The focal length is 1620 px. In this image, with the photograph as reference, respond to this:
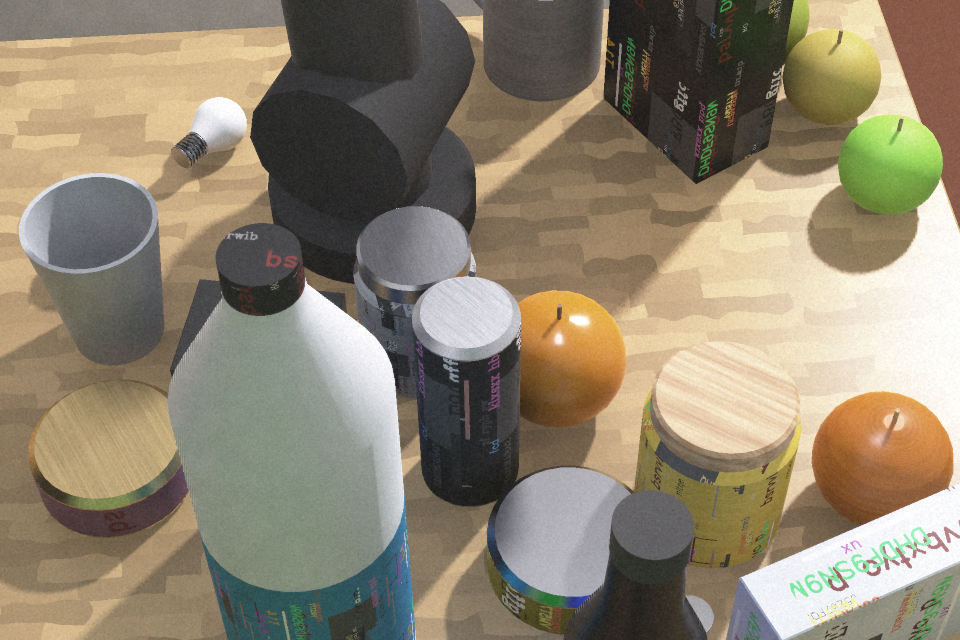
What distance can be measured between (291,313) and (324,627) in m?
0.171

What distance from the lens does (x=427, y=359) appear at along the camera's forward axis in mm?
779

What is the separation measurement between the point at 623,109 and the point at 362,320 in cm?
27.3

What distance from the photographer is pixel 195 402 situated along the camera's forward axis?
1.973 ft

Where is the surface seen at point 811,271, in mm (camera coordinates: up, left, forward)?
(29, -200, 974)

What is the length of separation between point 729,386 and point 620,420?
12.3 centimetres

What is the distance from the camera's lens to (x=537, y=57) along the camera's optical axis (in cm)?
104.4

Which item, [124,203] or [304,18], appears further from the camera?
[124,203]

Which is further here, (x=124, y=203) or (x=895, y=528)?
(x=124, y=203)

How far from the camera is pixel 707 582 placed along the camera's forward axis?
837mm

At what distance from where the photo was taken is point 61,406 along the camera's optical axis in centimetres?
87.0

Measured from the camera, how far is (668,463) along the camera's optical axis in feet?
2.578

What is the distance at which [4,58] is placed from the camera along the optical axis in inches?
43.55

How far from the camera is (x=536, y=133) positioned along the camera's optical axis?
105.3 centimetres

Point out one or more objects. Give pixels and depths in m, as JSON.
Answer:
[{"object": "jar", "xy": [722, 446], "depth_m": 0.768}, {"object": "bulb", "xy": [211, 131], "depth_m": 1.020}]

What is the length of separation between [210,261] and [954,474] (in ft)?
1.481

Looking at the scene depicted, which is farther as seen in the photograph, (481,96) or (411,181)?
(481,96)

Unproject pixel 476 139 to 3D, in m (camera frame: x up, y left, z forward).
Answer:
(0.117, 0.002, 1.050)
